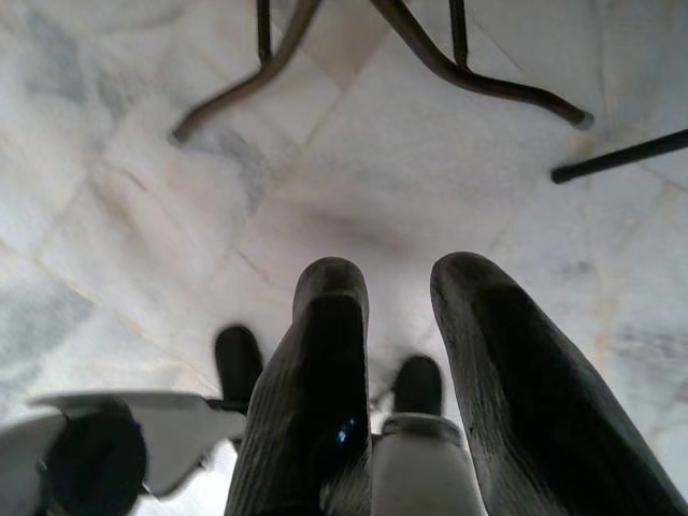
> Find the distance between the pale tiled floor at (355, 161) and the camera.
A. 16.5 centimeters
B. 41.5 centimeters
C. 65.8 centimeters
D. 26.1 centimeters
C
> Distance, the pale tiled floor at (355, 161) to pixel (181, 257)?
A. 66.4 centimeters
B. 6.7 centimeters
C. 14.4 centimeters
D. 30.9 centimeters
D
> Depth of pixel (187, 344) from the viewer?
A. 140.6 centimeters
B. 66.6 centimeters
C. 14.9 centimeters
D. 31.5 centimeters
B
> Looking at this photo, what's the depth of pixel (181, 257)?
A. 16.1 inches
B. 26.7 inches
B
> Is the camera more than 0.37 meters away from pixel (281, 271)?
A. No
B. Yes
B
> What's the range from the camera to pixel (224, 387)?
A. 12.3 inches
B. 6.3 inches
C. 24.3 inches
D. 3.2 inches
C
